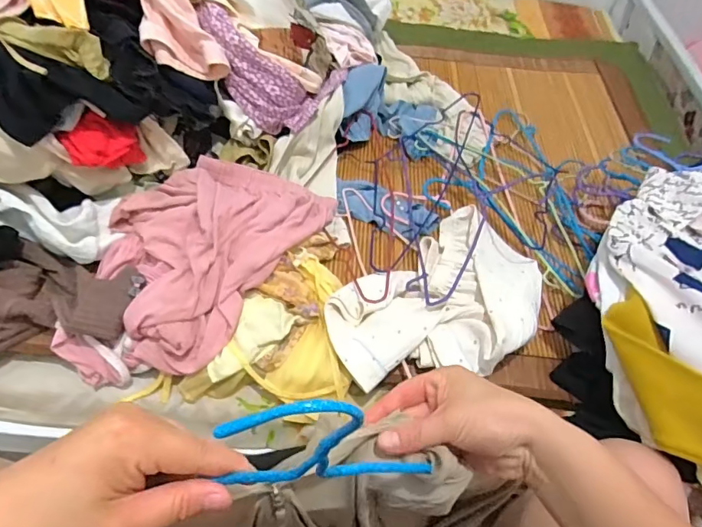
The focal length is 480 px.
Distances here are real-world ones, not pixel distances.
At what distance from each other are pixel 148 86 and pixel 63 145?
0.126m

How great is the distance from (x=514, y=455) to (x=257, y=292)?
381mm

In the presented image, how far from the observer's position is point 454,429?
33.0 cm

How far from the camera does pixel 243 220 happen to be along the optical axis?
63.9cm

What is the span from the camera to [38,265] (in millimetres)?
606

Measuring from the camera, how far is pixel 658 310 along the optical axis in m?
0.506

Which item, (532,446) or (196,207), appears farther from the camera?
(196,207)

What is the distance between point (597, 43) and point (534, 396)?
3.377ft

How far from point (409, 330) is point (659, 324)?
0.849 ft

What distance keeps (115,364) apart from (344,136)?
493 mm

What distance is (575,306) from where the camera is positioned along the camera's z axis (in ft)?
1.917

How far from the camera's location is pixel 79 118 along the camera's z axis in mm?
594

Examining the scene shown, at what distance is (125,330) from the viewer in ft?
1.794

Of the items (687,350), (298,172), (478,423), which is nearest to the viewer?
(478,423)

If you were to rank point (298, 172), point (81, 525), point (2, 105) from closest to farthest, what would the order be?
1. point (81, 525)
2. point (2, 105)
3. point (298, 172)

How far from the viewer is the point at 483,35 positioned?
116.9cm

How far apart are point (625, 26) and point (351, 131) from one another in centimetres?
102.4

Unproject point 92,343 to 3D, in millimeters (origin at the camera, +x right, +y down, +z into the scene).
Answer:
(-304, 94, 558)

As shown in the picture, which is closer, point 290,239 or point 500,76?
point 290,239

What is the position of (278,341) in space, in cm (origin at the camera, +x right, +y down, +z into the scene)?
(-9.0, 9.6, 58.6)

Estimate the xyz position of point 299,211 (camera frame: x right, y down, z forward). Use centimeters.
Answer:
(-7.1, -7.1, 65.3)

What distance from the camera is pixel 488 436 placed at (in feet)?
1.043

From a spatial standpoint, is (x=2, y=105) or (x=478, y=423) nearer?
(x=478, y=423)
